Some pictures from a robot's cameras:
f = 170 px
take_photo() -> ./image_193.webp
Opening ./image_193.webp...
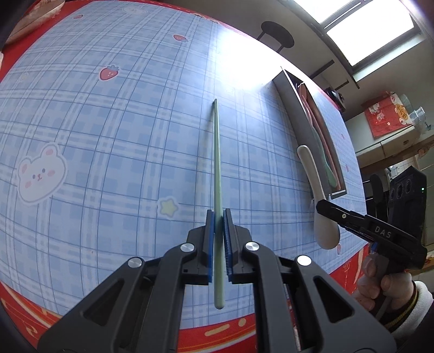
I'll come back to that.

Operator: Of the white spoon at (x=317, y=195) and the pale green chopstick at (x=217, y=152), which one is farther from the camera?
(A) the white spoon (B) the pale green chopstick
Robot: A
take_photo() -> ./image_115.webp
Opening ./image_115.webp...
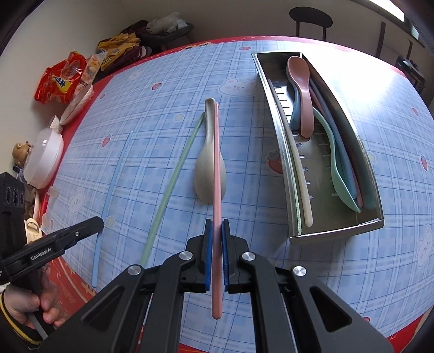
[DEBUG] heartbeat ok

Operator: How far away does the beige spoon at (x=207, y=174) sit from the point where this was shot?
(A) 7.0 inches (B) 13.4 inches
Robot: A
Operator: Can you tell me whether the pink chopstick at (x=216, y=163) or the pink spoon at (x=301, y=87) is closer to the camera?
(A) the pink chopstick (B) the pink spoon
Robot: A
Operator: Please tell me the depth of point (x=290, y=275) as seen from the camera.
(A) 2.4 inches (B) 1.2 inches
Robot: A
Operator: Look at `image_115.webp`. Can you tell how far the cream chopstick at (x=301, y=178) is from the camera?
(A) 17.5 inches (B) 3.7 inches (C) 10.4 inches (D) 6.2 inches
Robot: D
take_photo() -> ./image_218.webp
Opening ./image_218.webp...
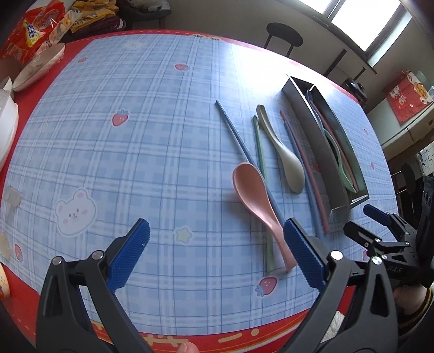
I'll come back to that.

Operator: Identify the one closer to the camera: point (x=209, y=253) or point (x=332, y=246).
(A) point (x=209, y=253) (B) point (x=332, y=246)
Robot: A
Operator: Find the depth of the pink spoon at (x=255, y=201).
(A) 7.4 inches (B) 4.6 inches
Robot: A
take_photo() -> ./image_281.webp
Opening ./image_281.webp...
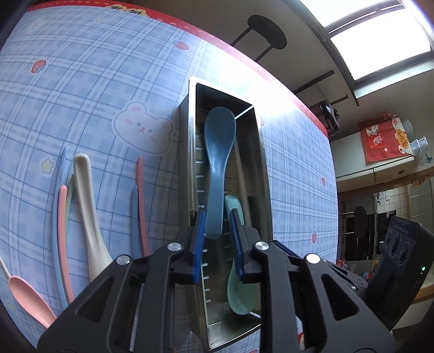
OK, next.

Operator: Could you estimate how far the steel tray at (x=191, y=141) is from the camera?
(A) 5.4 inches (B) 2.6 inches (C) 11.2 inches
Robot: A
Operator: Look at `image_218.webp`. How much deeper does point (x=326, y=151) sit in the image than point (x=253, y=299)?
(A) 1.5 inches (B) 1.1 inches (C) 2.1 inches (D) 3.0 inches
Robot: D
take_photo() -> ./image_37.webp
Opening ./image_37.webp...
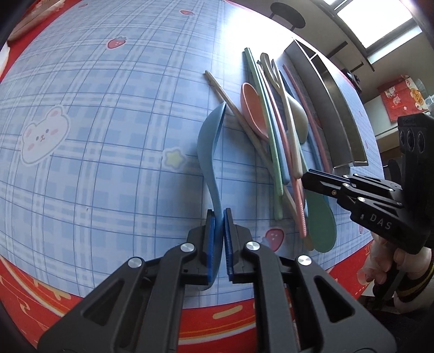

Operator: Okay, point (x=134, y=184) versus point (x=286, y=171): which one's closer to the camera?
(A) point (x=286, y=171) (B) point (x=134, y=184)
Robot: B
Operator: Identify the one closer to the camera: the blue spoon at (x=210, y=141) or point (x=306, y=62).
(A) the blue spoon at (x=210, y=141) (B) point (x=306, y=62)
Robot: A
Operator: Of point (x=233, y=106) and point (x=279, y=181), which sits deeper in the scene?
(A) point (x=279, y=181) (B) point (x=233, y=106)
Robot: B
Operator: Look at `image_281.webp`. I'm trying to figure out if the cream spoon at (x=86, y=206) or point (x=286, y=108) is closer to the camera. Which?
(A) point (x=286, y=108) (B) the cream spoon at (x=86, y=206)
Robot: B
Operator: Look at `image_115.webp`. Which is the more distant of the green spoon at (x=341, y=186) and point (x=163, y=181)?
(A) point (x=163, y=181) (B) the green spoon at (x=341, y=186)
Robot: A
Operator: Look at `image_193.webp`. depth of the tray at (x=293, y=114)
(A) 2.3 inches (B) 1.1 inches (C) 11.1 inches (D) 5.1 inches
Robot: C
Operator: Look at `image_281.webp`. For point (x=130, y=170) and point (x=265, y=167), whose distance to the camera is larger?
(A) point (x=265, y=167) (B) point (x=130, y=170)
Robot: A
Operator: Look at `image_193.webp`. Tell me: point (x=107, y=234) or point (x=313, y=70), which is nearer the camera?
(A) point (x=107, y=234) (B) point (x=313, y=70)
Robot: A
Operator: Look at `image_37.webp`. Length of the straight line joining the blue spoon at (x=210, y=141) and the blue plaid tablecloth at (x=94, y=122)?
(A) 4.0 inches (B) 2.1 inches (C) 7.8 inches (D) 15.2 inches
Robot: A
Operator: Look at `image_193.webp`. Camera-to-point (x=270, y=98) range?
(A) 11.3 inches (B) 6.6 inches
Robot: A
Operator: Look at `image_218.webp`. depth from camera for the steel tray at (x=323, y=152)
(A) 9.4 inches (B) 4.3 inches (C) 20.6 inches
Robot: A
